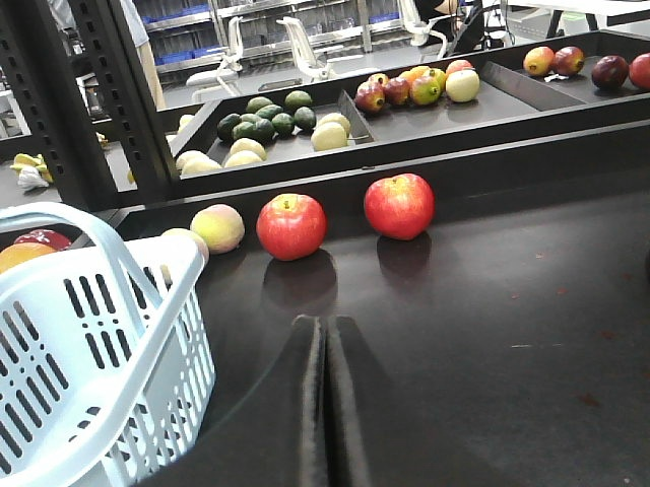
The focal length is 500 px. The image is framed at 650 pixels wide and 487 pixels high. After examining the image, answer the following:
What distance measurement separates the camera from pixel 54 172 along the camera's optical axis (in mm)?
828

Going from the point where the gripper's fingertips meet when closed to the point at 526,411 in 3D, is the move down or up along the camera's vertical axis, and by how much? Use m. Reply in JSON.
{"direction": "down", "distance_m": 0.118}

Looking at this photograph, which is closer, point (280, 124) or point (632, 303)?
point (632, 303)

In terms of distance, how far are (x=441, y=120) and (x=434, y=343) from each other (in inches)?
31.87

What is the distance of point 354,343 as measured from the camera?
0.102m

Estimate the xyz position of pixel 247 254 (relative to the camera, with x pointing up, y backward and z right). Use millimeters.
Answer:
(-38, -762, -114)

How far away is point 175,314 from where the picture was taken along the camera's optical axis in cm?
37.7

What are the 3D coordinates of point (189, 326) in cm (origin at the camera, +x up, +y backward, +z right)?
(-8.4, -43.7, -11.5)

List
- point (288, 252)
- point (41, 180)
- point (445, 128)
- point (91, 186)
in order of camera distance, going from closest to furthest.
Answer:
point (288, 252)
point (91, 186)
point (445, 128)
point (41, 180)

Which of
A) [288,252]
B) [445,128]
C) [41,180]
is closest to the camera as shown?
[288,252]

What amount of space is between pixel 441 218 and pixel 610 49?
100.6cm

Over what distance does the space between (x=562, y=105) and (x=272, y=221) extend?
2.351 feet

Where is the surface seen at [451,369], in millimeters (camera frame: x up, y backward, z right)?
(-131, -469, 120)

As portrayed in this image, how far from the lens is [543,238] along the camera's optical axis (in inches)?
25.39

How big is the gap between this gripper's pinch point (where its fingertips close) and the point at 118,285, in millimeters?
239

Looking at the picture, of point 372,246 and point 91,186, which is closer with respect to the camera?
point 372,246

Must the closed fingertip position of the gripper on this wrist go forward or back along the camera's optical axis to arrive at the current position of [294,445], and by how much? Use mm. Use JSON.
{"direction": "back", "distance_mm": 54}

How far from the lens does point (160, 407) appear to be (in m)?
0.368

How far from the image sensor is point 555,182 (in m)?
0.787

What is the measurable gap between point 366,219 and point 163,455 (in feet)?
1.643

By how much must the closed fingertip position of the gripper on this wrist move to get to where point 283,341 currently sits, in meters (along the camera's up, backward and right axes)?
(-0.094, -0.435, -0.043)

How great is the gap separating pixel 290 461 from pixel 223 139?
52.40 inches

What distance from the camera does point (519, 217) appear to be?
709mm

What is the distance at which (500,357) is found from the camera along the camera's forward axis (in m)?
0.471

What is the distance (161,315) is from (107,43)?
0.543 m

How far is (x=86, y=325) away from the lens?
1.709 ft

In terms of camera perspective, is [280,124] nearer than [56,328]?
No
